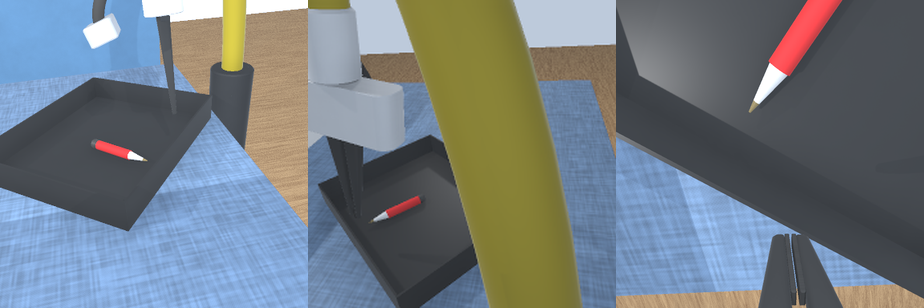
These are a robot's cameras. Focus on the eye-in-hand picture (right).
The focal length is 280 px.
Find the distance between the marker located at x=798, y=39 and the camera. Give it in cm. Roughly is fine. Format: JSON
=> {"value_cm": 14}
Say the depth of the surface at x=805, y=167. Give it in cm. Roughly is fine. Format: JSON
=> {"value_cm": 17}
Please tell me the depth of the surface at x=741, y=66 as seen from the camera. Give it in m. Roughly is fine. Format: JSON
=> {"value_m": 0.16}
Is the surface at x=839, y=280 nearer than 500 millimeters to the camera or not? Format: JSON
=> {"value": true}
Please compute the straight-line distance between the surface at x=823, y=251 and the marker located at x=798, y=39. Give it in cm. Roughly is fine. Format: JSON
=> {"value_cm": 14}
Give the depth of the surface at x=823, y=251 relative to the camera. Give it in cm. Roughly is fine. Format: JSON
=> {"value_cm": 20}
